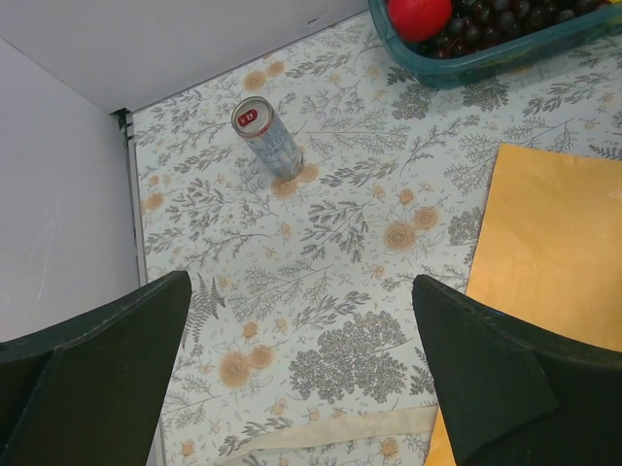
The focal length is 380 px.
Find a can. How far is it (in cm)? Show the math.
Location: (256, 120)
Endpoints: (254, 151), (284, 125)
Span in pixels = sqrt((284 - 254)^2 + (151 - 125)^2) = 40 px
Actual span: about 4.9 cm
Distance = focal length * actual span / span in pixels = 380 * 4.9 / 40 = 46.6 cm
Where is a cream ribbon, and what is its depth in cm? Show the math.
Location: (411, 419)
Endpoints: (240, 448), (435, 415)
Span in pixels = sqrt((435 - 240)^2 + (448 - 415)^2) = 198 px
Actual span: about 24.3 cm
Distance = focal length * actual span / span in pixels = 380 * 24.3 / 198 = 46.6 cm
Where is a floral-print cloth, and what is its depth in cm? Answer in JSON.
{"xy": [301, 335], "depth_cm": 49.5}
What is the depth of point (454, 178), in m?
0.49
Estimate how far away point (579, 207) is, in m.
0.44
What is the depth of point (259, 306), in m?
0.52
